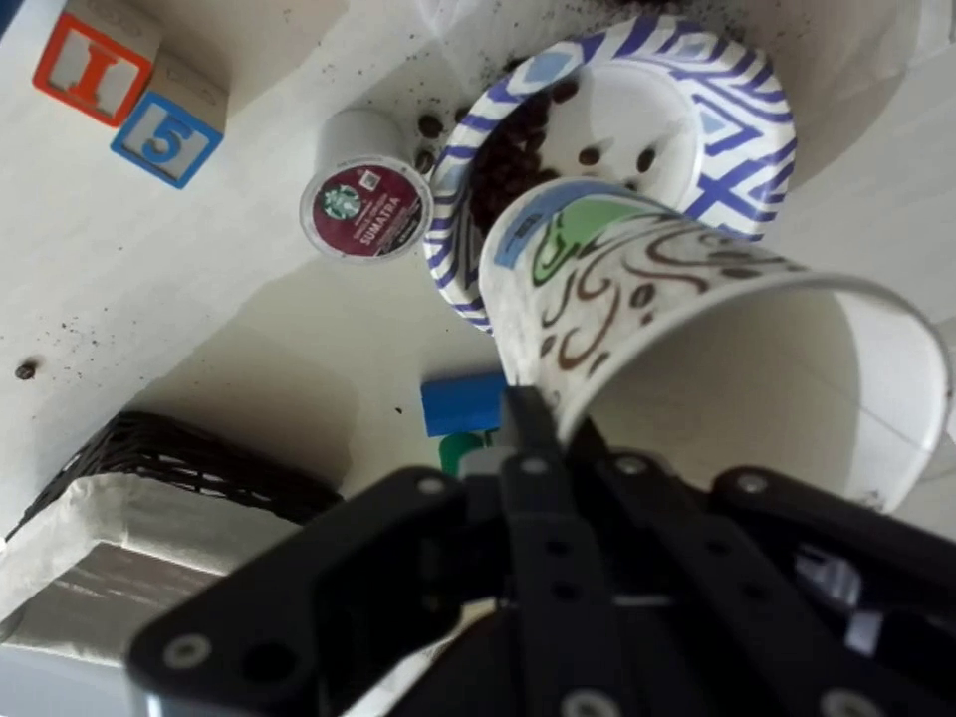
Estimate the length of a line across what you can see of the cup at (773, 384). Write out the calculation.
True size ≈ 12.2 cm
Endpoints: (482, 274), (935, 445)
Size in pixels = √((935 - 482)² + (445 - 274)²) = 484 px
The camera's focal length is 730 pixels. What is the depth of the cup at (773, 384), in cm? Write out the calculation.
Depth = focal length · true size / size in pixels = 730 · 12.2 / 484 = 18.4 cm
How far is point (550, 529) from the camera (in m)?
0.10
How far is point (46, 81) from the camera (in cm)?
23.3
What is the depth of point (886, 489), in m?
0.17
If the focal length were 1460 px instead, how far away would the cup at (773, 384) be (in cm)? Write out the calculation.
Depth = focal length · true size / size in pixels = 1460 · 12.2 / 484 = 36.8 cm
